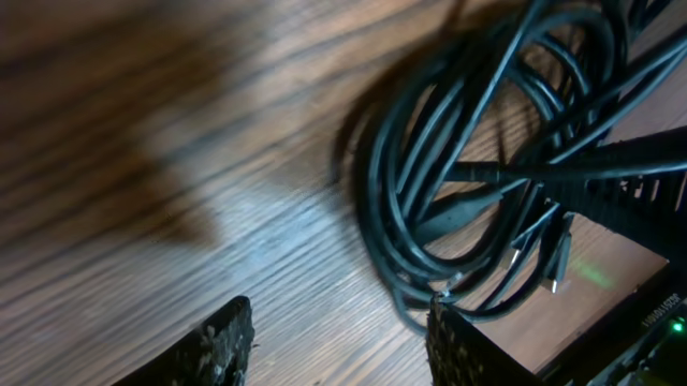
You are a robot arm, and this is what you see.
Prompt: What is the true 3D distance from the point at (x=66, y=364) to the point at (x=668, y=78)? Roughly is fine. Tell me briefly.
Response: About 285 mm, straight-line.

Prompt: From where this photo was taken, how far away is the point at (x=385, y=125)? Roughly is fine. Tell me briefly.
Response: I'd estimate 110 mm.

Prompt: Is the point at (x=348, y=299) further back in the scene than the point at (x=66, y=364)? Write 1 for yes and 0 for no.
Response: 1

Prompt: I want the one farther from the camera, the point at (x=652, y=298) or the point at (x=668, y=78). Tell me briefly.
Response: The point at (x=652, y=298), it's more distant.

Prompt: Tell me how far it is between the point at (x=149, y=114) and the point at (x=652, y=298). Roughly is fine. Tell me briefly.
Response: approx 418 mm

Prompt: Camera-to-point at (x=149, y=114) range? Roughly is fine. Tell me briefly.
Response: The camera is 83 mm from the point at (x=149, y=114).

